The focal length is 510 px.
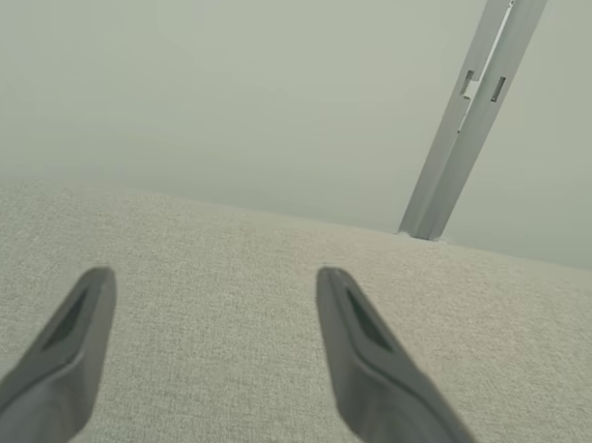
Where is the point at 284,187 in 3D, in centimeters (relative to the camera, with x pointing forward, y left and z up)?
(82.4, 1.9, 5.4)

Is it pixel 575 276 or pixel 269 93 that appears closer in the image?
pixel 575 276

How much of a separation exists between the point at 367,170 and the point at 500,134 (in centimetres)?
19.5

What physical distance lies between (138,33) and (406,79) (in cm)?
38.5

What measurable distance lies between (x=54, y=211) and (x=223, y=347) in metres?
0.223

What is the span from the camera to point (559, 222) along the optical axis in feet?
2.919

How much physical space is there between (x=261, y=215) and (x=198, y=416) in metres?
0.275

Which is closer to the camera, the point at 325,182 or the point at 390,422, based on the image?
the point at 390,422

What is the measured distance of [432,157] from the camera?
2.711 feet

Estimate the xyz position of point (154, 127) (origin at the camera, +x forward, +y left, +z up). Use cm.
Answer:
(76.1, 21.5, 14.7)

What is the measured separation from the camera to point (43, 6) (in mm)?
668

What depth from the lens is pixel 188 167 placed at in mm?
795

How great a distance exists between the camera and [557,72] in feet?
2.588

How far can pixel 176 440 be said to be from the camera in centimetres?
24.6

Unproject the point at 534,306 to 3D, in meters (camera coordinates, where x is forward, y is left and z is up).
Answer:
(0.461, -0.197, -0.073)

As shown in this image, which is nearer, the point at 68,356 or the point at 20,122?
the point at 68,356

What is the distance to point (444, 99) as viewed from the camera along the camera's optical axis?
0.787 metres

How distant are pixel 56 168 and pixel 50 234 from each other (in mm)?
441

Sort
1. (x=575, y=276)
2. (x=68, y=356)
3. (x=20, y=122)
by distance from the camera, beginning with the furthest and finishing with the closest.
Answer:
1. (x=20, y=122)
2. (x=575, y=276)
3. (x=68, y=356)

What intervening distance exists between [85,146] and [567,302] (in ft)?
2.162

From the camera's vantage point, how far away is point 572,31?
76.5 cm

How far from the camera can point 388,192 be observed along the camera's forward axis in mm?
844

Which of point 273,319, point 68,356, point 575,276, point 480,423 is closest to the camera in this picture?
point 68,356
